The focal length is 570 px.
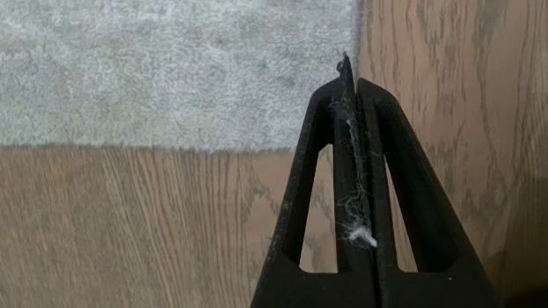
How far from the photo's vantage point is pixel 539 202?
52.3cm

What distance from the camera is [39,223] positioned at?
576mm

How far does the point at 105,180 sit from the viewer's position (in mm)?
544

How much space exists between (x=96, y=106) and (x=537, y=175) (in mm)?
398

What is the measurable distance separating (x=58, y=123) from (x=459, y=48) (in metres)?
0.350

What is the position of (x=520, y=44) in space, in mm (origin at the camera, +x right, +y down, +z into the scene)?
(203, -90, 455)

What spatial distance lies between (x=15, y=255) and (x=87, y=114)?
19.9 centimetres

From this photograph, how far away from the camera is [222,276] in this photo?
1.934ft

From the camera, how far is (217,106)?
47.2 centimetres

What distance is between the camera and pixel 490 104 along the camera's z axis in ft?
1.578

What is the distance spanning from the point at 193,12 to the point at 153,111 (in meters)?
0.092

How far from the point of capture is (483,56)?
18.20 inches

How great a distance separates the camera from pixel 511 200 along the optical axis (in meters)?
0.524

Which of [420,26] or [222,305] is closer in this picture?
[420,26]

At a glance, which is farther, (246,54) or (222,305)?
(222,305)

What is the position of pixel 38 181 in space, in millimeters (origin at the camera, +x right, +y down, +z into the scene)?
(-223, 26, 551)

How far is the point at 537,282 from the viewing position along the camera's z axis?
1.856ft

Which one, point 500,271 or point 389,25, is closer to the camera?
point 389,25

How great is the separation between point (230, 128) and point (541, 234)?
0.317m

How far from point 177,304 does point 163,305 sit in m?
0.015

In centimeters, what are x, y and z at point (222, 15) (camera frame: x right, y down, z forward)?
(-4.0, -10.8, 44.3)
